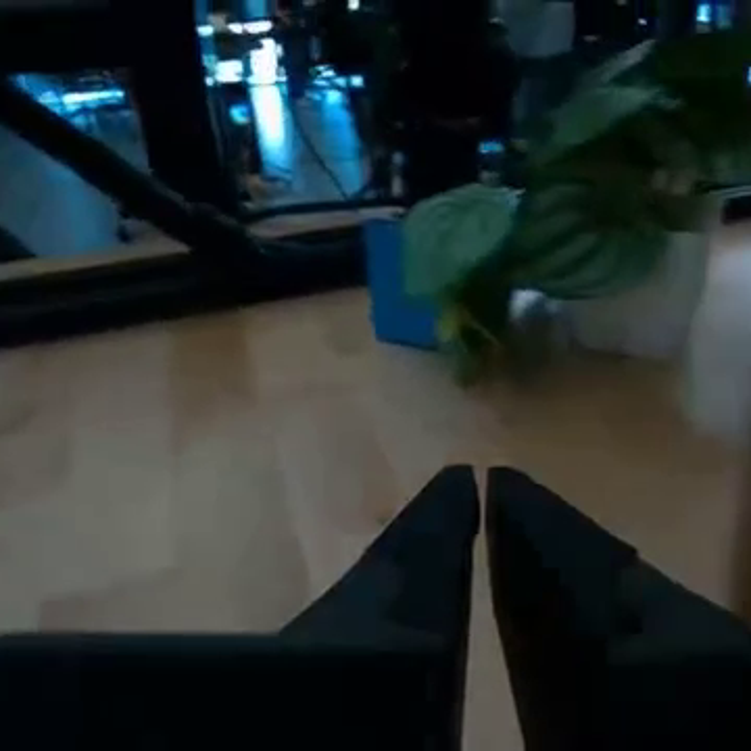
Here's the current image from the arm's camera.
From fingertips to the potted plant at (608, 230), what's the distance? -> 0.226 m
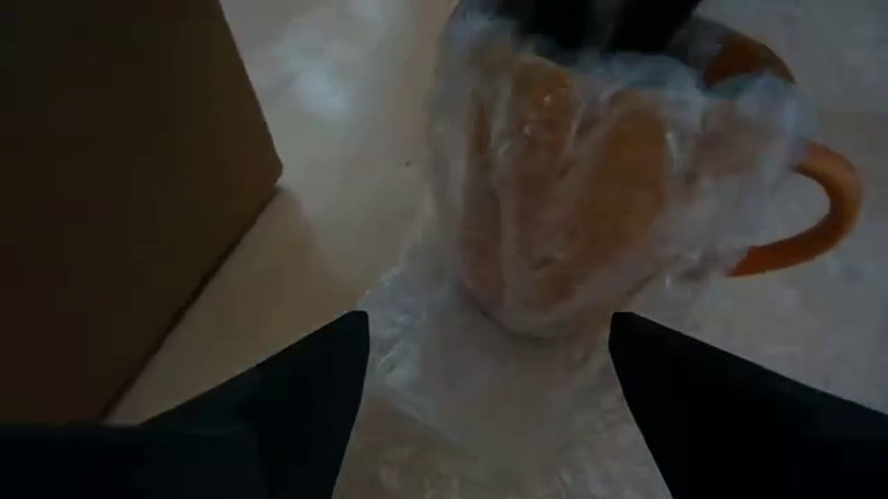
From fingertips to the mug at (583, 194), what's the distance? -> 0.040 m
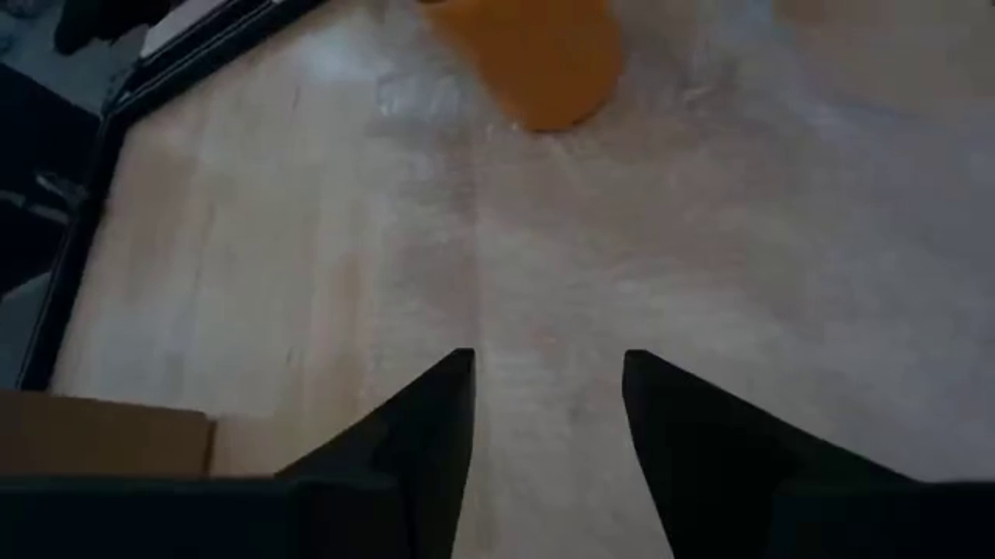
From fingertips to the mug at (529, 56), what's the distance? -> 0.177 m
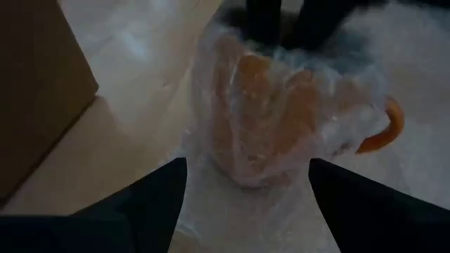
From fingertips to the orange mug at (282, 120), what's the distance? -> 0.033 m
